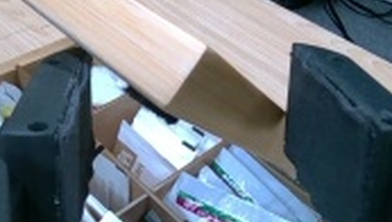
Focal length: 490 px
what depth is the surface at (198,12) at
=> From where the picture was taken, the surface at (198,12) is about 54.1 centimeters away.
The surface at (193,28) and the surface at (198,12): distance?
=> Measured point to point, the surface at (193,28) and the surface at (198,12) are 3.3 centimeters apart.
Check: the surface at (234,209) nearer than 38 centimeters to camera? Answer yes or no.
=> yes
